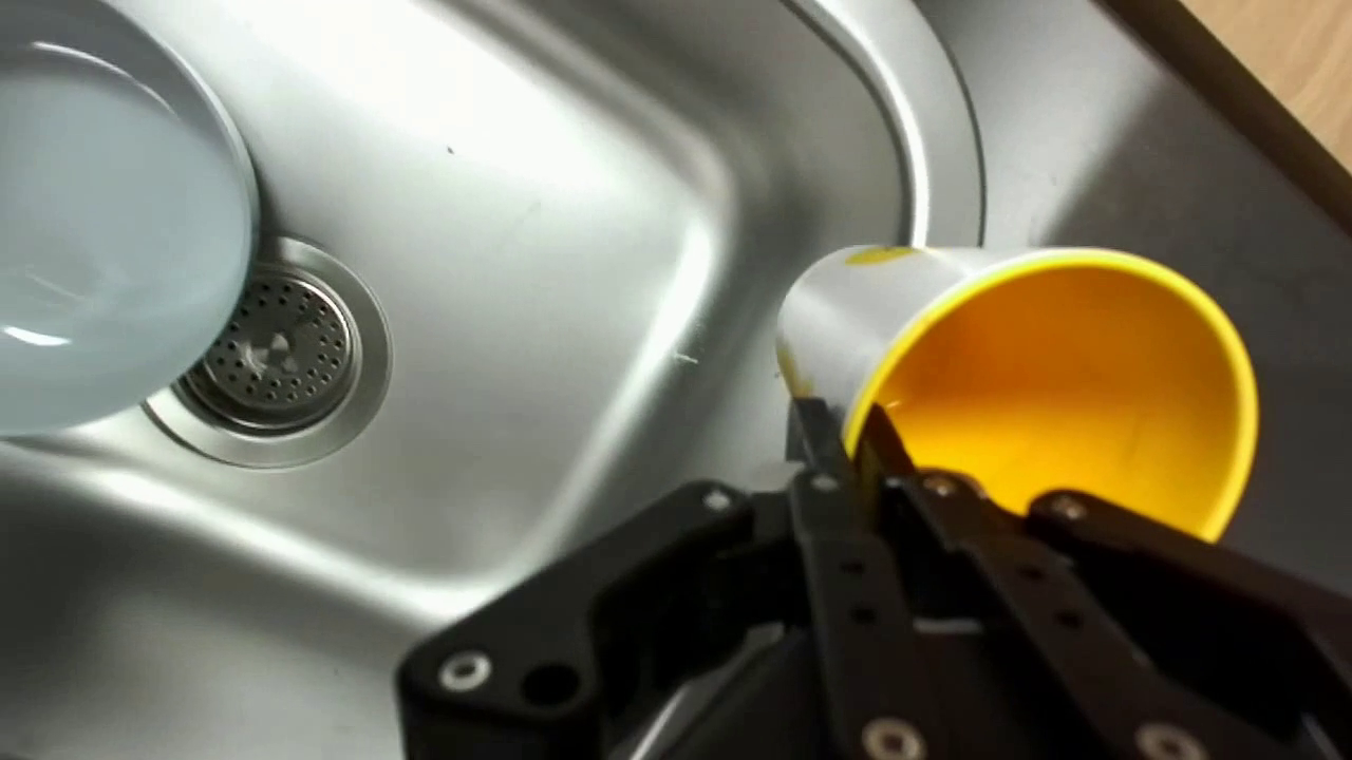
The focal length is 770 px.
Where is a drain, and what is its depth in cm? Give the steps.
Position in the image: (269, 378)
Edges: (238, 426), (327, 291)
Size in the image = sqrt((327 - 238)**2 + (426 - 291)**2) = 162 px
Physical size ~ 8.2 cm
Depth = focal length * physical size / size in the image = 770 * 8.2 / 162 = 39.0 cm
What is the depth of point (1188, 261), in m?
0.333
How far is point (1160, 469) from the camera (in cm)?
17.7
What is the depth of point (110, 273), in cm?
35.1
